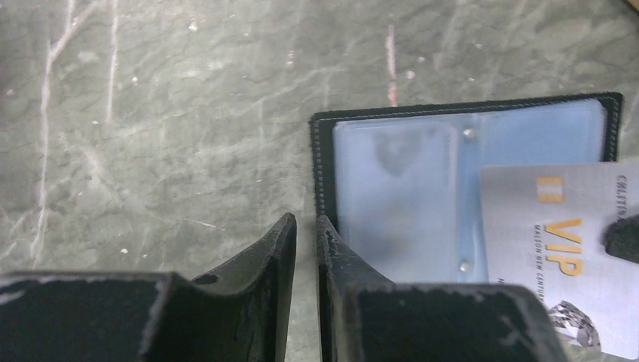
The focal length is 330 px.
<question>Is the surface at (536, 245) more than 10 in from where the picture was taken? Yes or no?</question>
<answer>no</answer>
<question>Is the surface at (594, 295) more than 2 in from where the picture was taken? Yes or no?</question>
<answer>yes</answer>
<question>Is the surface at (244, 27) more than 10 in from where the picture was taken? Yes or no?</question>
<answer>no</answer>
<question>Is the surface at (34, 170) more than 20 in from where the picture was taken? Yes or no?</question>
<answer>no</answer>
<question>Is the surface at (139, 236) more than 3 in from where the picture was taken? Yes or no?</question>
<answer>yes</answer>
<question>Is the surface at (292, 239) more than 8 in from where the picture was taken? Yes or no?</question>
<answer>no</answer>
